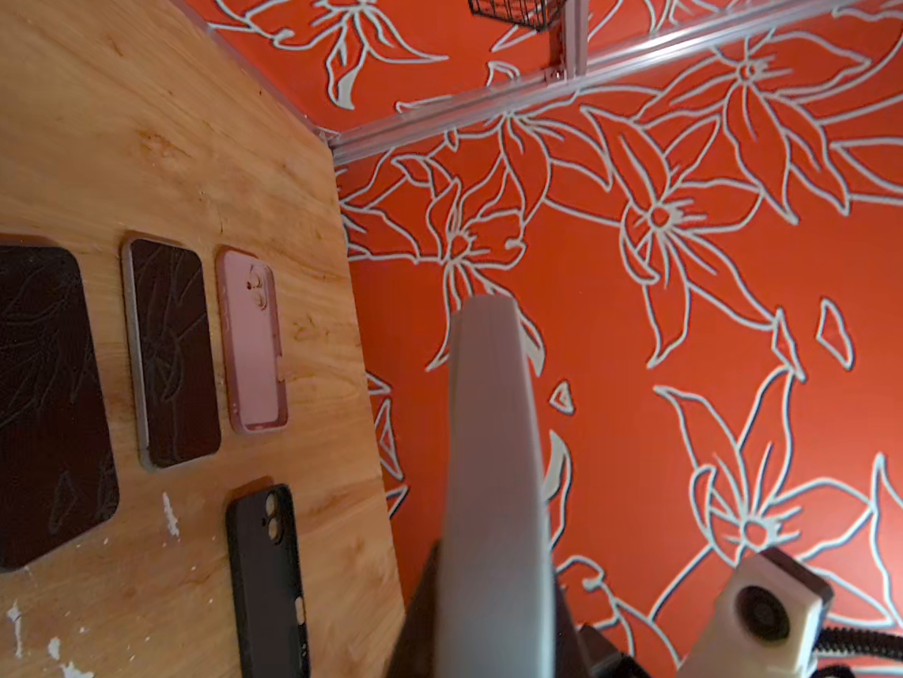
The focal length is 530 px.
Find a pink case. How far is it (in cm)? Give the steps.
Position in the image: (252, 346)
Opposite edges: (242, 253), (260, 432)
Span in the image = sqrt((260 - 242)**2 + (432 - 253)**2) = 180 px
Actual span ~ 15.2 cm
Distance = focal length * actual span / span in the image = 530 * 15.2 / 180 = 44.8 cm
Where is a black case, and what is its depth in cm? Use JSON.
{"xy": [266, 609], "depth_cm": 41.0}
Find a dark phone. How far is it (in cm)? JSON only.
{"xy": [25, 403], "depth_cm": 26.8}
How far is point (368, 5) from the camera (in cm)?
61.8
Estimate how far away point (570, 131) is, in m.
0.828
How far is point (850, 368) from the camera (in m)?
0.696
